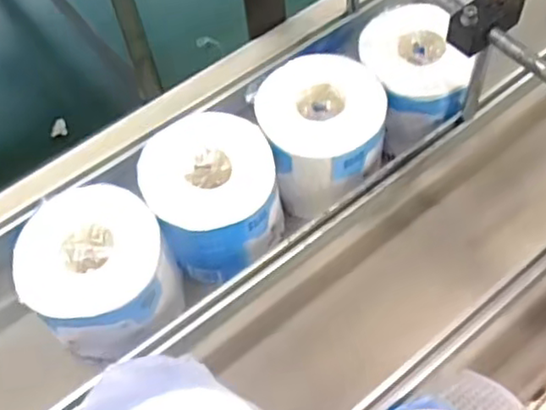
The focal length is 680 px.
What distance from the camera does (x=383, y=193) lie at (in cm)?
58.8

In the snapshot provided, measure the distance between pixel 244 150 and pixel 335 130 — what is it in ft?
0.262

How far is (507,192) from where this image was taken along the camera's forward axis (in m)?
0.645

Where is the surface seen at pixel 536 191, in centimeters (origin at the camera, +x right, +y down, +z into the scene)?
(24.8, -1.2, 62.9)

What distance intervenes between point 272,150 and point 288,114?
4.0 centimetres

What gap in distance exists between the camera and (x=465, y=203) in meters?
0.634

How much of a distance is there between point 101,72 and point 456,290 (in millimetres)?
1550

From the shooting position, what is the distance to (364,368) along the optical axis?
606 mm

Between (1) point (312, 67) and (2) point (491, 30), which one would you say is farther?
(1) point (312, 67)

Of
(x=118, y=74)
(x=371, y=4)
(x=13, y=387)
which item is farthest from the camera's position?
(x=118, y=74)

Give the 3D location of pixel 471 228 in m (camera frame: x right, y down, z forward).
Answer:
(0.186, 0.022, 0.627)

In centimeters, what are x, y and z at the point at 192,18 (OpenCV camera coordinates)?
(-25.1, -58.4, 212.7)

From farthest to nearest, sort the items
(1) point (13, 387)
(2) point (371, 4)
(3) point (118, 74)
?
(3) point (118, 74) > (2) point (371, 4) > (1) point (13, 387)

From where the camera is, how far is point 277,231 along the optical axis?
0.596 metres

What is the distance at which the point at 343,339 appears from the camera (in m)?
0.605

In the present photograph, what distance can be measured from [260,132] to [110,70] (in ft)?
4.703

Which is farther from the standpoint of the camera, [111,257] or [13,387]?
[13,387]

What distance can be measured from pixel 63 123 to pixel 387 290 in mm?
1591

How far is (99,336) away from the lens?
0.549m

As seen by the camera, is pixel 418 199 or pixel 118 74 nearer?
pixel 418 199

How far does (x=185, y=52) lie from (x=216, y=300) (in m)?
1.755

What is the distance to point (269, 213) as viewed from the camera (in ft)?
1.875

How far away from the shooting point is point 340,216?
562mm
